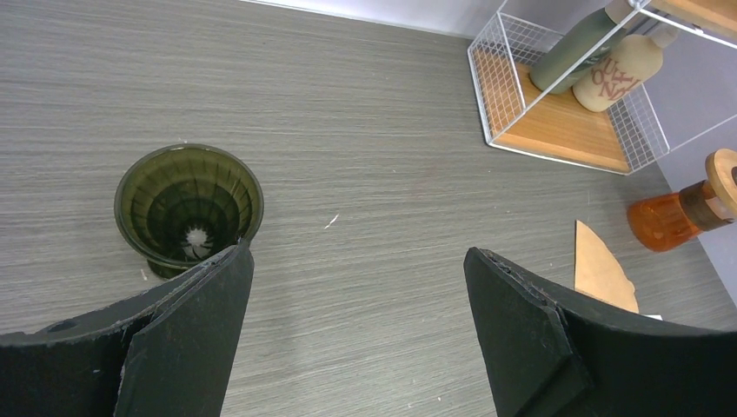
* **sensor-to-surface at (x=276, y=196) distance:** 16.0 inches.
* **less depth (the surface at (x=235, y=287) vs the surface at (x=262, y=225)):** The surface at (x=235, y=287).
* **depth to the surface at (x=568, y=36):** 23.1 inches.
